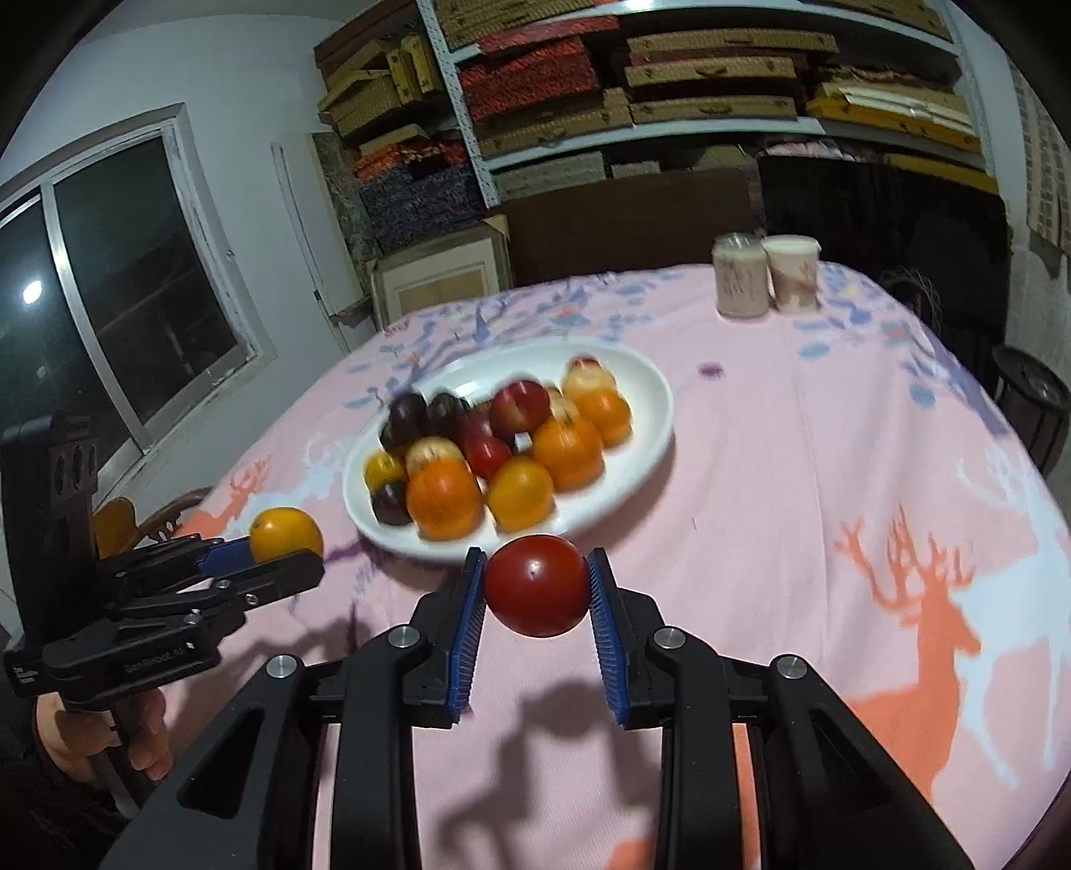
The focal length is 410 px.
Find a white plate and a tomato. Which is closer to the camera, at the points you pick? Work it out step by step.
White plate: at (481, 373), depth ≈ 40.4 cm
Tomato: at (537, 590), depth ≈ 10.2 cm
Depths: 10.2 < 40.4
Answer: tomato
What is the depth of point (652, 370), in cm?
30.5
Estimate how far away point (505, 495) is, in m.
0.237
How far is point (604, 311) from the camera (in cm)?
51.1
